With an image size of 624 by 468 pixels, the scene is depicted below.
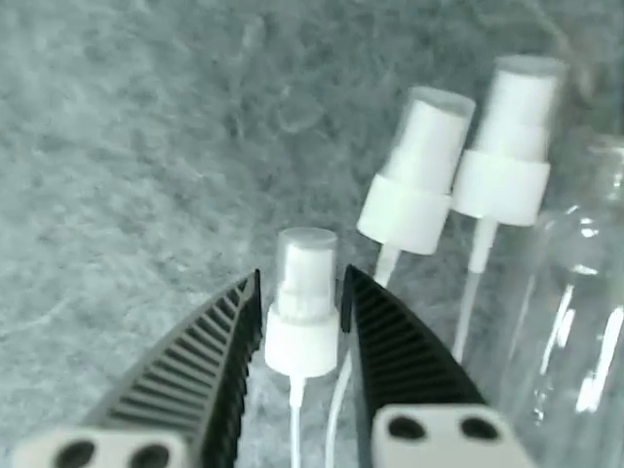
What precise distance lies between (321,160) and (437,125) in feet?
0.110

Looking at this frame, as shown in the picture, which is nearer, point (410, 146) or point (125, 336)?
point (410, 146)

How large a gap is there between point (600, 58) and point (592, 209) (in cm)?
4.4

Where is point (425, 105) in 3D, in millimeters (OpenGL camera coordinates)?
(31, 35, -118)

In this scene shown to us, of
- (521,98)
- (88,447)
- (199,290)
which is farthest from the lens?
(199,290)

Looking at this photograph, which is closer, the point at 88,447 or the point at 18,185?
the point at 88,447

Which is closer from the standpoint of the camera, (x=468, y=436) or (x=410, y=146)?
(x=468, y=436)

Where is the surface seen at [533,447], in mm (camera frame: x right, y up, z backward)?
(84, -80, -166)

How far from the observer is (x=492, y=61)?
0.121 m

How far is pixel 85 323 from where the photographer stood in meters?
0.152

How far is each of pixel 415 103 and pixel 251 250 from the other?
6.6 centimetres

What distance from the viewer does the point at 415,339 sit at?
0.100 metres

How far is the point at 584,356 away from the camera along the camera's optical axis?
0.153 metres

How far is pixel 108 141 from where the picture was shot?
0.433 feet

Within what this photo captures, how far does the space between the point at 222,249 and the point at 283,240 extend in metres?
0.022

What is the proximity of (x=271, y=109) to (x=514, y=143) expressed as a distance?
0.067 meters

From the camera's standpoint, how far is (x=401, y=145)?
0.123m

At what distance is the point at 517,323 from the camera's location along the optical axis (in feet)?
0.494

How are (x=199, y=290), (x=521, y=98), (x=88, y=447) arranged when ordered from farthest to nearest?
(x=199, y=290) → (x=521, y=98) → (x=88, y=447)

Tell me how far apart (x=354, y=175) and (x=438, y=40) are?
1.67 inches

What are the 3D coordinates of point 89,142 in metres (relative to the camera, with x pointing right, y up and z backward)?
(-0.066, 0.028, -0.132)

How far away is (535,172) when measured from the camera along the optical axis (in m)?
0.117

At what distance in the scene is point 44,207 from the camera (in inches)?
5.47
